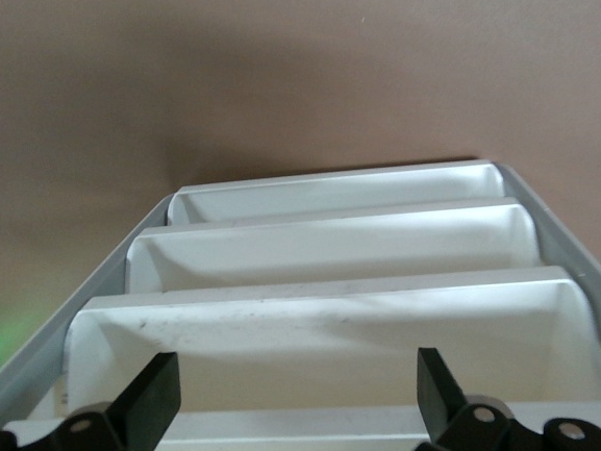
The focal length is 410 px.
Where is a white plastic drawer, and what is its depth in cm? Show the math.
Pixel: (298, 195)
Endpoints: (170, 206), (500, 177)
Size in pixels = √((500 − 170)² + (206 − 177)²) = 331 px
Physical size ≈ 25.5 cm
Depth = focal length × physical size ÷ size in pixels = 410 × 25.5 ÷ 331 = 31.6 cm
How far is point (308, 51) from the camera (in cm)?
29.0
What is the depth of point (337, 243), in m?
0.27
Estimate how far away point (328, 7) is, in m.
0.28
